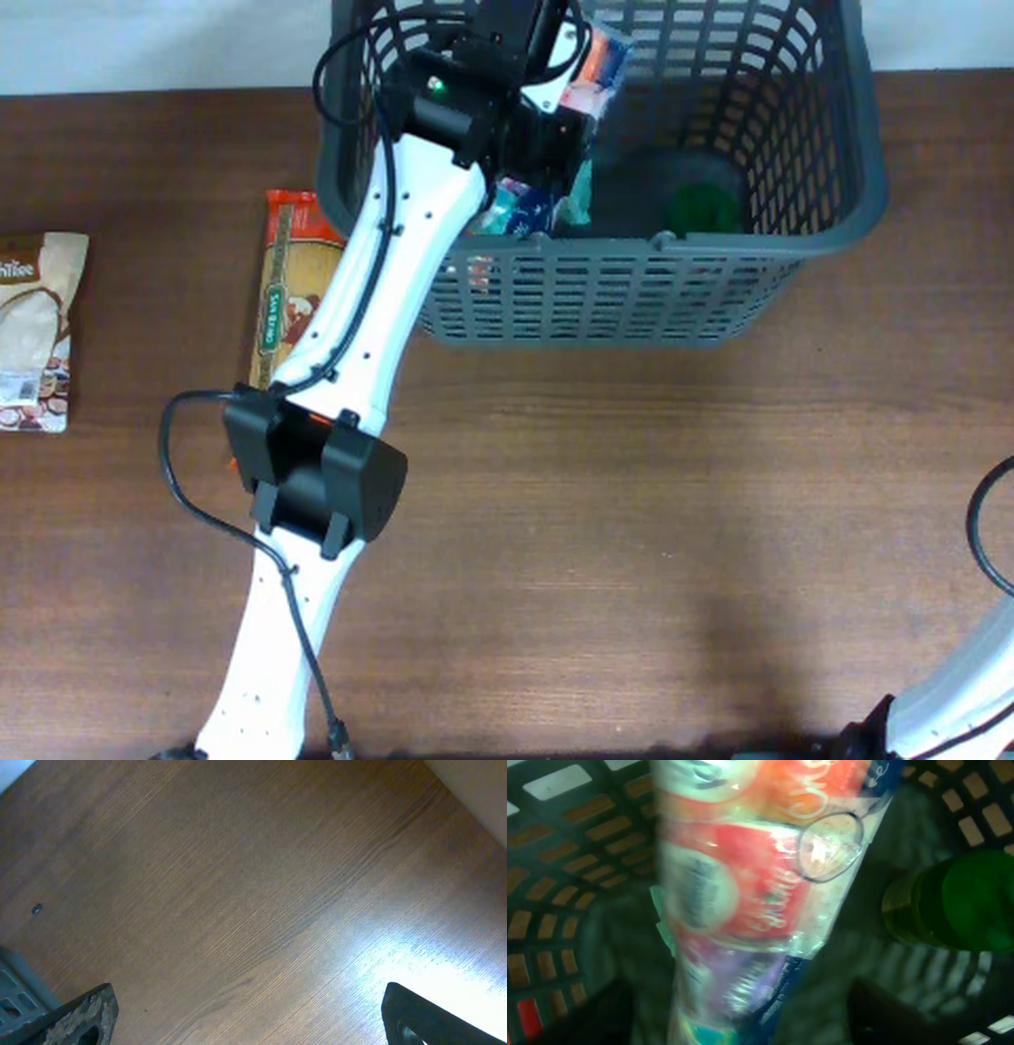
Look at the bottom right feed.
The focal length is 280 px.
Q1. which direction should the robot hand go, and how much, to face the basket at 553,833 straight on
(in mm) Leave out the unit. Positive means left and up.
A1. 108, 35

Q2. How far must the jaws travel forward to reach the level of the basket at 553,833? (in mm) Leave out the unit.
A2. 81

